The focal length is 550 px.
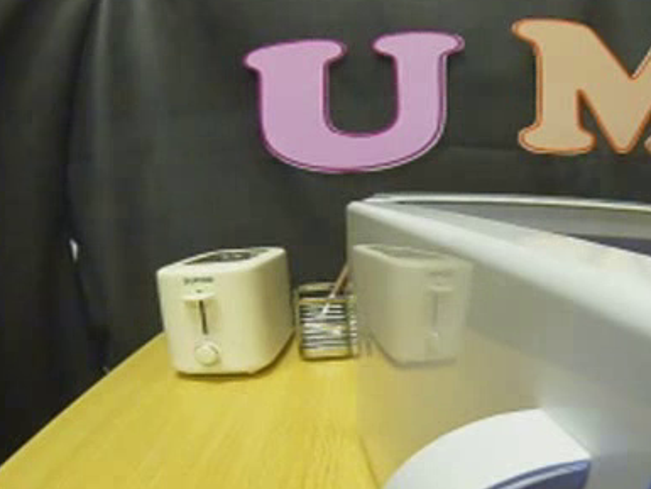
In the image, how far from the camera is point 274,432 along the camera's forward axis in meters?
0.46

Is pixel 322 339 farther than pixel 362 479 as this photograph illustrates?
Yes

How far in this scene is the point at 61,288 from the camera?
827 millimetres

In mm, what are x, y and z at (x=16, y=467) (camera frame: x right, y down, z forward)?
(-294, 202, 396)

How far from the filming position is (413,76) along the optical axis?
2.597 ft

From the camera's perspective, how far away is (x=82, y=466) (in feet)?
1.31

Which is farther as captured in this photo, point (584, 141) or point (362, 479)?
point (584, 141)

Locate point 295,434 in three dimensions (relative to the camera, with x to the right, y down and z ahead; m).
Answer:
(-0.031, 0.189, 0.453)

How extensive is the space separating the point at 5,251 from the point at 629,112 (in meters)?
0.98

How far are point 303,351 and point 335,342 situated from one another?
0.05 meters

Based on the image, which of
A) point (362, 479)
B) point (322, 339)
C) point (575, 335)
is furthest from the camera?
point (322, 339)

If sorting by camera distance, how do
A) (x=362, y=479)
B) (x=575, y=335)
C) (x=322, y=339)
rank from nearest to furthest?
(x=575, y=335)
(x=362, y=479)
(x=322, y=339)

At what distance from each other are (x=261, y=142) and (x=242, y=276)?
31.2cm

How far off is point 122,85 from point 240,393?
619 millimetres

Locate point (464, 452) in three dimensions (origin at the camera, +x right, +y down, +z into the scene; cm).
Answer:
(2.8, 4.7, 9.9)

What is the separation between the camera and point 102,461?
0.41m

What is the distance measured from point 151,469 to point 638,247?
1.408 ft

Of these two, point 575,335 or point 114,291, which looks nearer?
point 575,335

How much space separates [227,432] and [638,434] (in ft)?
1.45

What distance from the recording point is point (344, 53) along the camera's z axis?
796 mm

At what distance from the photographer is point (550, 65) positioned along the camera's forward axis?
2.493 ft

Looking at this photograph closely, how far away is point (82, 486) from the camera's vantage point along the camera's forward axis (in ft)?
1.20

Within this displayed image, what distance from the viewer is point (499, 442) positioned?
0.10 m
